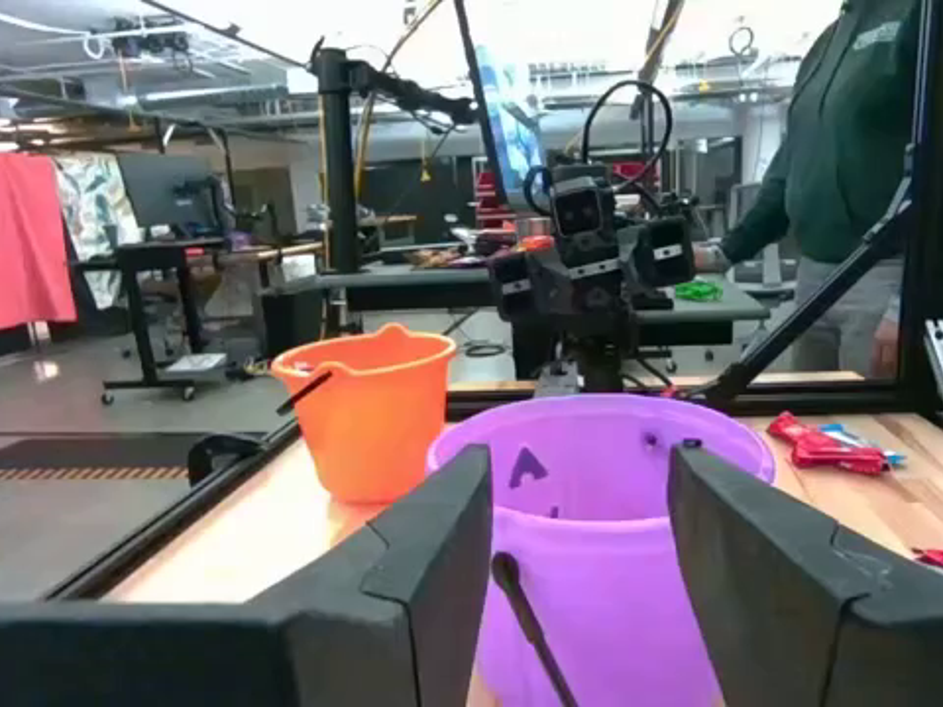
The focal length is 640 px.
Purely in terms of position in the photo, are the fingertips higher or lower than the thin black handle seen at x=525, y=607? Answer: In the photo, the fingertips appear higher than the thin black handle seen at x=525, y=607.
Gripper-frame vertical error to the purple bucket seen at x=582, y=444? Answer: Shift 140 millimeters down.
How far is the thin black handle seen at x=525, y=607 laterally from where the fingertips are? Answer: Something like 10 millimeters left.
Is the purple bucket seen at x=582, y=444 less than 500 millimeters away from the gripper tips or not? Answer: Yes
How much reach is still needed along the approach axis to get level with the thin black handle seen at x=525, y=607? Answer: The thin black handle seen at x=525, y=607: 115 millimeters.
